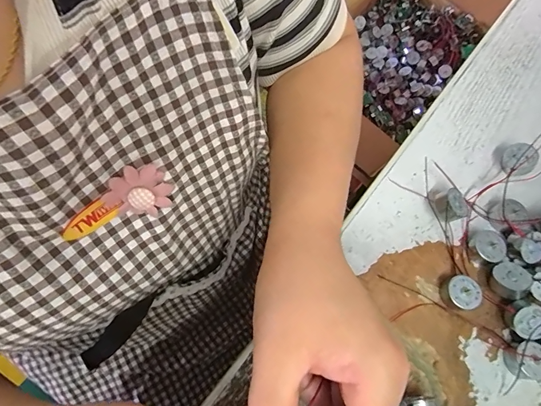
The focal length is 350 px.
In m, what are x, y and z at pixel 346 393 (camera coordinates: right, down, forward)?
(0.033, 0.082, 0.148)

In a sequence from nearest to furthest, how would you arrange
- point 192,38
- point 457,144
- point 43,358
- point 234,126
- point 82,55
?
point 82,55
point 192,38
point 234,126
point 457,144
point 43,358

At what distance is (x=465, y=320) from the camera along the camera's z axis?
0.805 feet

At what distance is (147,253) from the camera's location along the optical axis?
226 mm

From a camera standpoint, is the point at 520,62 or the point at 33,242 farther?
the point at 520,62

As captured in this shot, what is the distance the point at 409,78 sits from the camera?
678 millimetres

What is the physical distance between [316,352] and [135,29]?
16.6 cm

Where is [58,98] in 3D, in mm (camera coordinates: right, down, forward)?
(-88, -43, 142)

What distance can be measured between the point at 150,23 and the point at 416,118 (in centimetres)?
59.4

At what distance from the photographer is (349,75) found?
0.926 feet

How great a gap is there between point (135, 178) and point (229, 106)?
68 mm

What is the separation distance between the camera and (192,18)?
168 millimetres

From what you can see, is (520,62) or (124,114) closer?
(124,114)

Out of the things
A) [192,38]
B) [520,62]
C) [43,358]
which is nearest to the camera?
[192,38]

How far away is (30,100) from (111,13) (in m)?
0.05

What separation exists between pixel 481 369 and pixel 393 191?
138 millimetres

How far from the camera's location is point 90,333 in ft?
1.11

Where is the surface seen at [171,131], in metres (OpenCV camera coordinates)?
(-0.055, -0.040, 0.193)

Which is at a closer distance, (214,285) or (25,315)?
(25,315)

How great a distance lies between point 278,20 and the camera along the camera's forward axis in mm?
227

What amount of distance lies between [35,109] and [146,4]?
67 mm

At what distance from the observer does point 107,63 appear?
15.9 centimetres

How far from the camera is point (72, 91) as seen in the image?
14.6cm
